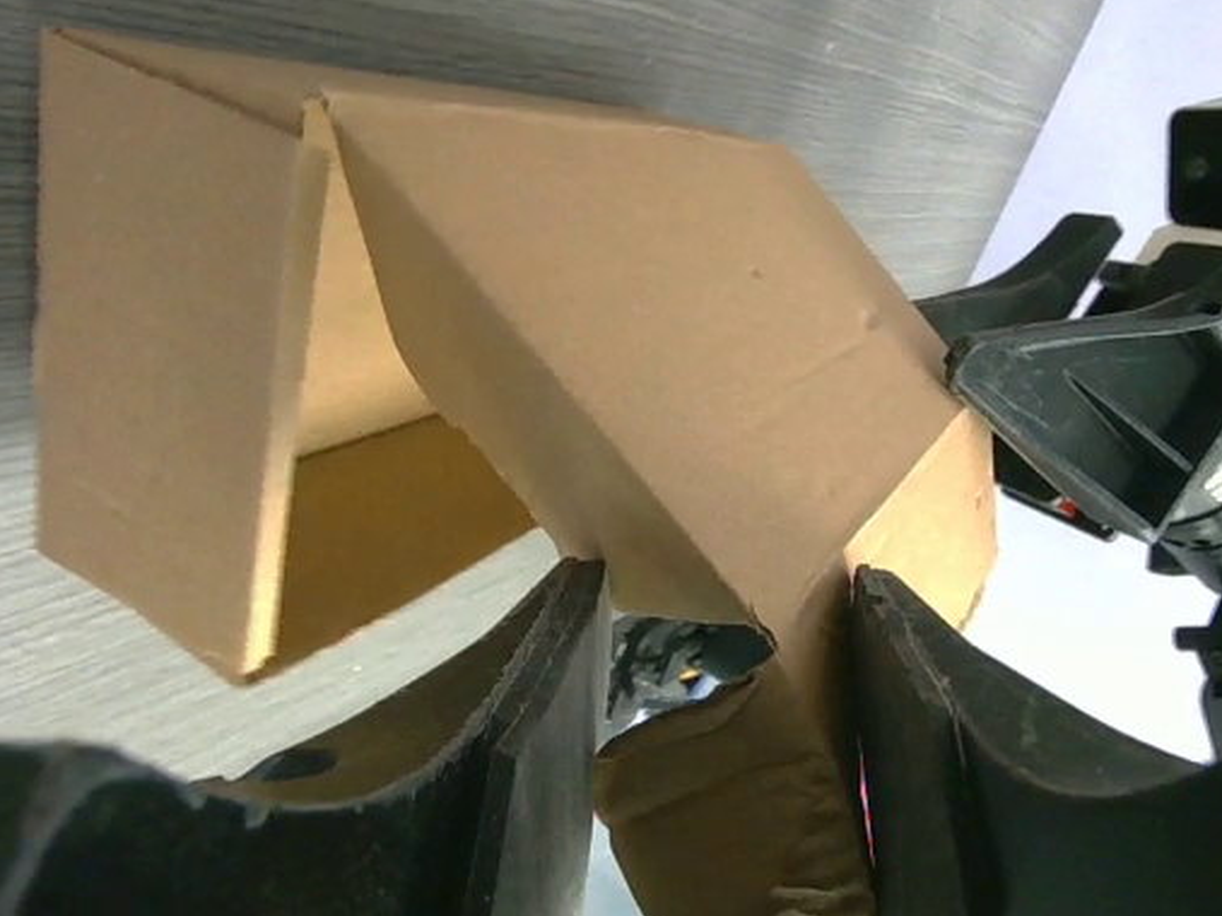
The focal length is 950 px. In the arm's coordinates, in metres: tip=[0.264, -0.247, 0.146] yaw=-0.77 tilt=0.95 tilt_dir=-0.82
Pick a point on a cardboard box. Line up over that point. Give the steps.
Cardboard box: pixel (632, 297)
Going straight down, the gripper lands at: (728, 574)
Offset right in the image ≈ 0.027 m (measured parallel to the ground, though from here the point appears left of the landing spot)
Offset up in the image ≈ 0.017 m
Image right, in the arm's axes = (cos(yaw), sin(yaw)) = (cos(-0.77), sin(-0.77)) = (0.718, -0.696)
Image up, in the arm's axes = (-sin(yaw), cos(yaw)) = (0.696, 0.718)
Move = offset right × image right + offset up × image up = 0.027 × (0.718, -0.696) + 0.017 × (0.696, 0.718) = (0.031, -0.007) m
Goal = tip + move = (0.264, -0.247) + (0.031, -0.007) = (0.295, -0.254) m
Distance to move = √(0.031² + (-0.007)²) = 0.032 m
Lined up before moving (within 0.02 m)? 0.032 ≥ 0.02, so no
